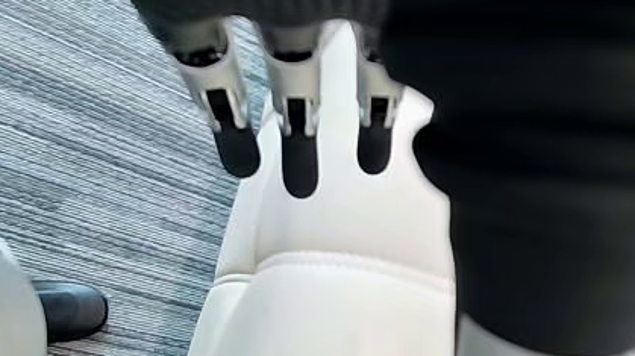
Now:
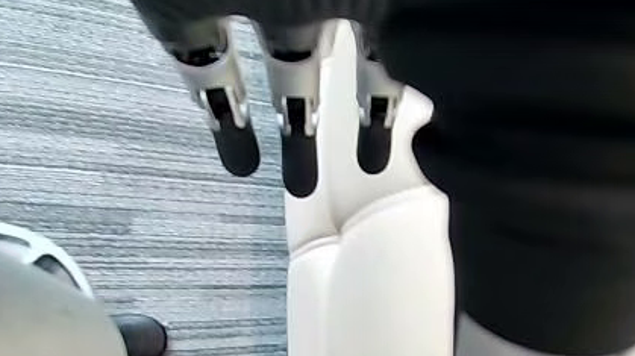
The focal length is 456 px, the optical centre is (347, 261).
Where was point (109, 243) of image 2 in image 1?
[29, 215]
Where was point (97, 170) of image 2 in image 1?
[44, 138]
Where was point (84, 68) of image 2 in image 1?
[68, 36]
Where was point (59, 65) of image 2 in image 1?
[44, 26]
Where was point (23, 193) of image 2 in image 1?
out of view
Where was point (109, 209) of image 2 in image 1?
[43, 181]
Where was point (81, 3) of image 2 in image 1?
out of view
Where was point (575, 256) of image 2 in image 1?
on the gripper
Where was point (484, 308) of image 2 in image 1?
on the gripper
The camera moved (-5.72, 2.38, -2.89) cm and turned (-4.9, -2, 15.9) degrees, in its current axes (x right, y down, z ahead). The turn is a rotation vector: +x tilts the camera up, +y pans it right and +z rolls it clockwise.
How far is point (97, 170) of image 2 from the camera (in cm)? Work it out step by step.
In image 1: (44, 138)
Lens distortion: small
Corrected for the turn = (44, 138) rotated by (4.9, 2, -15.9) degrees = (34, 185)
Disparity in x = 34 - 97 = -63 px
Pixels from centre = 34 - 347 = -313 px
Depth = (focal length × move right - pixels from centre × move ahead) / disparity = (456 × (-5.72) - (-313) × (-2.89)) / (-63) = (-2608.32 - 904.57) / (-63) = -3512.89 / (-63) = 55.8 cm
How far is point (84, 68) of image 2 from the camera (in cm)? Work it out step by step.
In image 1: (68, 36)
Lens distortion: small
Corrected for the turn = (68, 36) rotated by (4.9, 2, -15.9) degrees = (22, 78)
Disparity in x = 22 - 84 = -62 px
Pixels from centre = 22 - 347 = -325 px
Depth = (focal length × move right - pixels from centre × move ahead) / disparity = (456 × (-5.72) - (-325) × (-2.89)) / (-62) = (-2608.32 - 939.25) / (-62) = -3547.57 / (-62) = 57.2 cm
